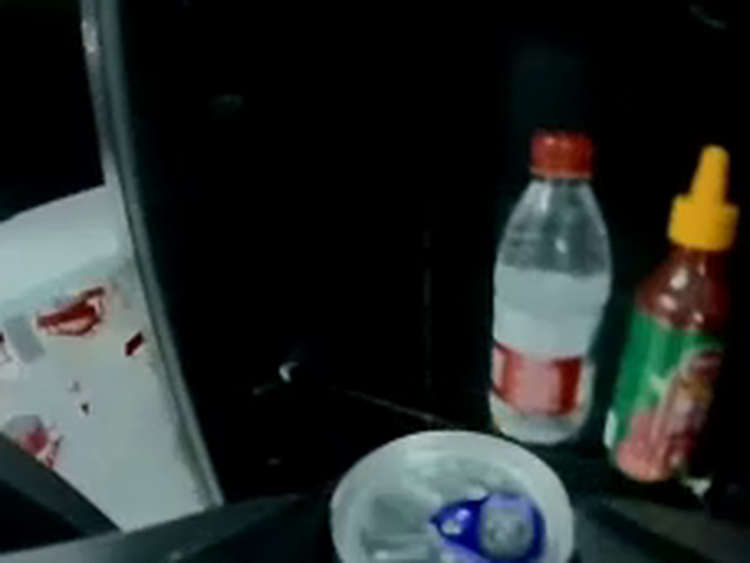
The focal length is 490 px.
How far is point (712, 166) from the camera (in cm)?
20.9
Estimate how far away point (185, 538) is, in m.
0.063
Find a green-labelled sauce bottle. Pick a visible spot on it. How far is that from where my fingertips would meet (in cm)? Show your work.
Where the fingertips would meet: pixel (416, 504), depth ~ 10.7 cm
Green-labelled sauce bottle: pixel (672, 330), depth ~ 22.5 cm
Ahead = object depth - fingertip depth = 22.5 - 10.7 = 11.8 cm
Right of the fingertips ~ 11.5 cm
Down from the fingertips ~ -2.5 cm
Straight-line distance = sqrt(ahead**2 + right**2 + down**2) = sqrt(11.8**2 + 11.5**2 + (-2.5)**2) = 16.7 cm
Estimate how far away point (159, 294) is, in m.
0.256
